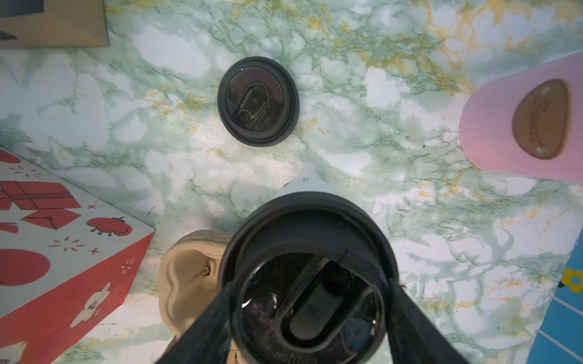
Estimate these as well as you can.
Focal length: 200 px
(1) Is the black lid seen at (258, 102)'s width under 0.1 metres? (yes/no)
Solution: yes
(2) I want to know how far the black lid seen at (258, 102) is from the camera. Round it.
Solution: about 0.21 metres
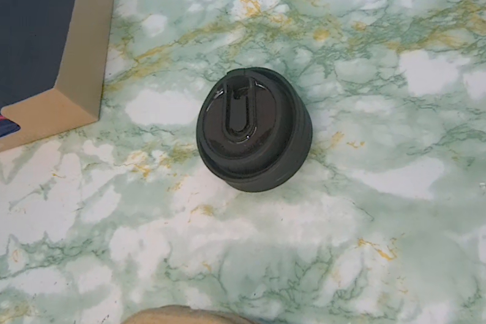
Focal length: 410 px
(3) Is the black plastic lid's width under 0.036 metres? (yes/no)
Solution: no
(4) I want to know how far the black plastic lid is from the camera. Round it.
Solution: about 0.30 metres
